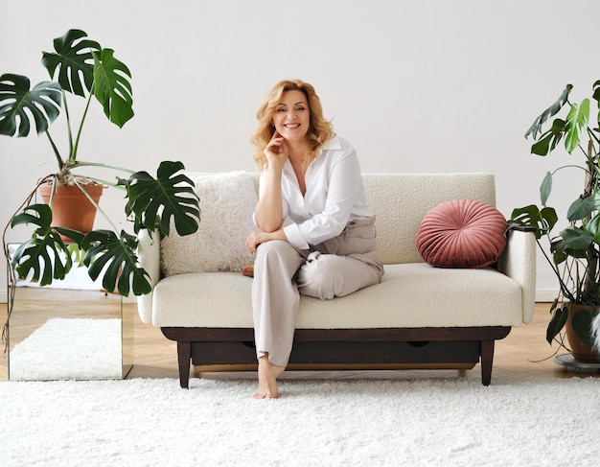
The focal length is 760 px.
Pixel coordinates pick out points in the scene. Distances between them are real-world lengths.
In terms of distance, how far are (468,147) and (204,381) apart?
2.65 m

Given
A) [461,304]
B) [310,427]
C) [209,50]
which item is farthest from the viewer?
[209,50]

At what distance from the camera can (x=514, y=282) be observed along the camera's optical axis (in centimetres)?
290

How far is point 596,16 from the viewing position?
4.91 m

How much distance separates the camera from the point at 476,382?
2.97m

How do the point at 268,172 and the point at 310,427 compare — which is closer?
the point at 310,427

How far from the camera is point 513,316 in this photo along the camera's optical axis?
2.86m

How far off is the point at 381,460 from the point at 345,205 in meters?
1.14

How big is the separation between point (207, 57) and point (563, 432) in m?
3.31

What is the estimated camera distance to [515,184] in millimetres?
4938

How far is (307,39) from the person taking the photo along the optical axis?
189 inches

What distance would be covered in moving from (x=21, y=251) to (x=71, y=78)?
0.75m

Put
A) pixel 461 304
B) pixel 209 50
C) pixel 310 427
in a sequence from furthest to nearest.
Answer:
pixel 209 50
pixel 461 304
pixel 310 427

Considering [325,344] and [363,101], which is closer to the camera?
[325,344]

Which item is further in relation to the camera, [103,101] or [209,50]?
[209,50]

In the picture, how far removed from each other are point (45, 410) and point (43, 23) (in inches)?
119

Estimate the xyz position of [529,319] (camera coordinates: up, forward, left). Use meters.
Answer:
(-0.33, 2.87, -0.87)

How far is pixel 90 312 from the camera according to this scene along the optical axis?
10.0ft

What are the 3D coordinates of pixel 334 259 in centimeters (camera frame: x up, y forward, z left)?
(-10, 285, -13)

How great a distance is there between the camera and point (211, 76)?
4.81 metres

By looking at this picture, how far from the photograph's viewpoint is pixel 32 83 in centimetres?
475

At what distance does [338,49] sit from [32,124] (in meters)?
2.04

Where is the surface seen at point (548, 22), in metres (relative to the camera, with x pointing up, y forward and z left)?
(1.35, 4.88, -1.60)
